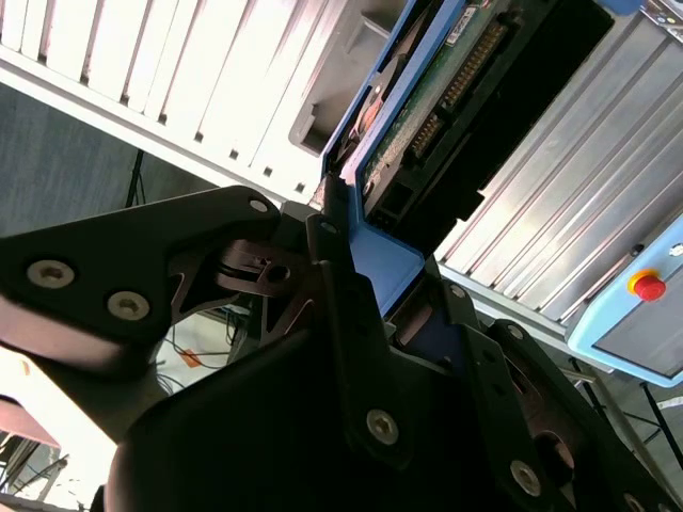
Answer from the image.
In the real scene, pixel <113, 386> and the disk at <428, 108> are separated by 10.3 centimetres, point to point.
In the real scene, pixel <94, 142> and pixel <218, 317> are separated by 67.2 centimetres, point to point.
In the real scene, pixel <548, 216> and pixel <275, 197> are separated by 31.7 centimetres, point to point.
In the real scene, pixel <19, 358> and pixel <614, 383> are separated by 217.4 centimetres, point to point.
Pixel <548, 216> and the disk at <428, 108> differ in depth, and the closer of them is the disk at <428, 108>.
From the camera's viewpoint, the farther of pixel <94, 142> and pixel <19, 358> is pixel <94, 142>.
